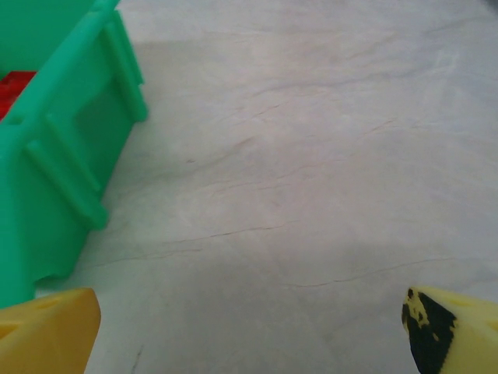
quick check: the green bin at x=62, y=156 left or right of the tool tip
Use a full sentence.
The side of the gripper that the green bin at x=62, y=156 is on is the left.
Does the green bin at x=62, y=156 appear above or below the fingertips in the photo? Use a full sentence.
The green bin at x=62, y=156 appears above the fingertips in the photo.
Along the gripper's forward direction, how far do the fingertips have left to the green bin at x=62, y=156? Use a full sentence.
Ignoring sideways offset, the green bin at x=62, y=156 is ahead of the fingertips along the gripper's pointing direction by 2.3 inches.
